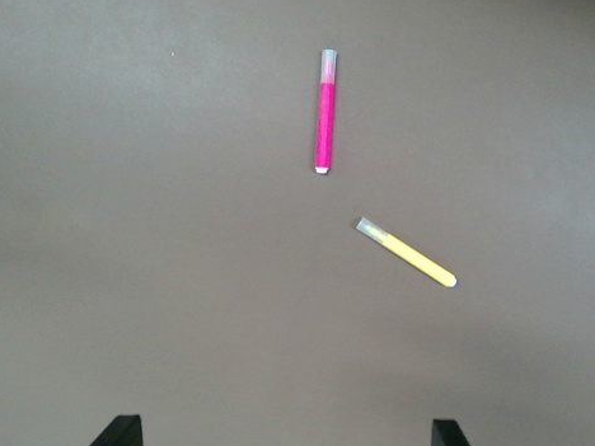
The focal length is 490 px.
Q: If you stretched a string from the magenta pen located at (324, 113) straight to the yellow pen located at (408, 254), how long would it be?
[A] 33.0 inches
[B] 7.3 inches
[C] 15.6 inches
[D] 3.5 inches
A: B
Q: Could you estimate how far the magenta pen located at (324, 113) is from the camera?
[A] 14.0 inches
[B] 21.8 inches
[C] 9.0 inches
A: B
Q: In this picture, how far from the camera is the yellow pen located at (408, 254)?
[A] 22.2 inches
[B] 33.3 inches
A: A
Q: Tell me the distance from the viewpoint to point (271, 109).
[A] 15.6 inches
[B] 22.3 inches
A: B
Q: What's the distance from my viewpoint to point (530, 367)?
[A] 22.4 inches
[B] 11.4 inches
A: A
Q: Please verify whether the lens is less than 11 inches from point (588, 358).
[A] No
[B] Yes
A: A
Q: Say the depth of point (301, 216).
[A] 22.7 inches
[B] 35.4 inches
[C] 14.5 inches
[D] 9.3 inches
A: A
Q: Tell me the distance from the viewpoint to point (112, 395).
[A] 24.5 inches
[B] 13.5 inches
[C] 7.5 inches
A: A
